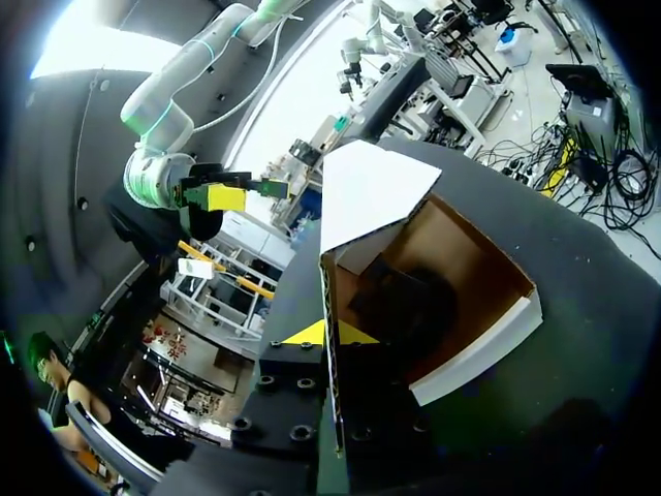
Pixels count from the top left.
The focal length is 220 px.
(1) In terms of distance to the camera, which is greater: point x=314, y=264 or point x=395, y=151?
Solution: point x=314, y=264
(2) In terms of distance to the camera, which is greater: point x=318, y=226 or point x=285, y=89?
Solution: point x=285, y=89
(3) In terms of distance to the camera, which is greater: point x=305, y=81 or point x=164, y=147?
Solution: point x=305, y=81
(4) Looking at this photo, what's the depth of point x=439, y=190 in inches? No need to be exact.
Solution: 9
